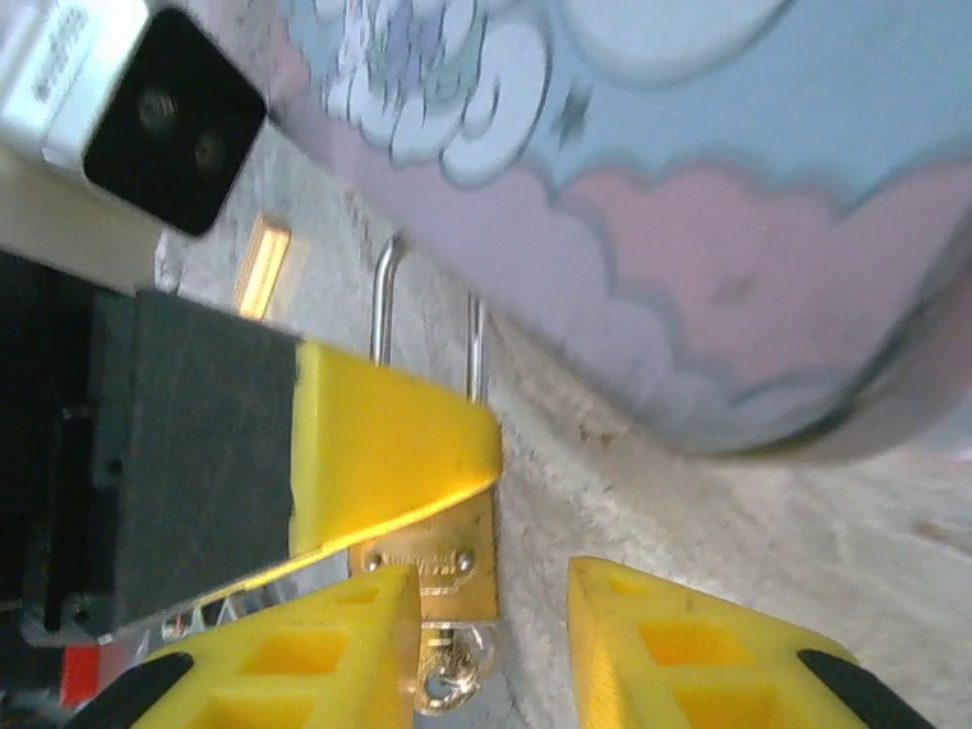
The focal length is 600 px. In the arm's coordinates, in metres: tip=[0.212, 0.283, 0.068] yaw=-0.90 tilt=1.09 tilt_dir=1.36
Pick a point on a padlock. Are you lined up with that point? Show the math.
Padlock: at (456, 562)
Going straight down, the gripper lands at: (688, 576)
Gap right in the picture ≈ -0.015 m
Gap up in the picture ≈ 0.004 m
Picture right, in the arm's axes = (cos(yaw), sin(yaw)) = (cos(-0.90), sin(-0.90)) = (0.622, -0.783)
Picture up, in the arm's axes = (-sin(yaw), cos(yaw)) = (0.783, 0.622)
Move = gap right * picture right + gap up * picture up = -0.015 * (0.622, -0.783) + 0.004 * (0.783, 0.622) = (-0.006, 0.014) m
Goal = tip + move = (0.212, 0.283) + (-0.006, 0.014) = (0.206, 0.297) m
Length of the move = sqrt((-0.006)^2 + 0.014^2) = 0.015 m
Lined up (within 0.02 m)? 0.015 < 0.02, so yes
